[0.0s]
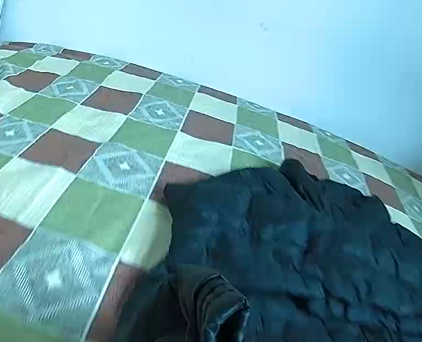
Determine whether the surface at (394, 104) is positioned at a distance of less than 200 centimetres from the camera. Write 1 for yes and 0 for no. 1
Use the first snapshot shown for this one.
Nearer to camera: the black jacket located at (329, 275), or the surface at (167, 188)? the black jacket located at (329, 275)
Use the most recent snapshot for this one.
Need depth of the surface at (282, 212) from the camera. ~41.2 centimetres
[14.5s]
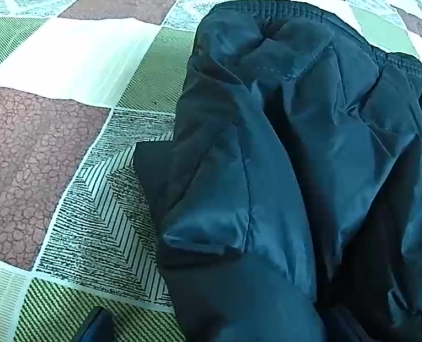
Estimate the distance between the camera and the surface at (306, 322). ~8.4 centimetres
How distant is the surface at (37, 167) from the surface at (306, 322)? ~13.8 centimetres
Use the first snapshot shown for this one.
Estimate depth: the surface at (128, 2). ~81.3 centimetres
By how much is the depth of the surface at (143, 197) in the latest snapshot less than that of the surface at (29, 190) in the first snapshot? 21.9 centimetres
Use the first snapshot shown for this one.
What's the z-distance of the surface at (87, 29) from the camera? ~85.6 centimetres
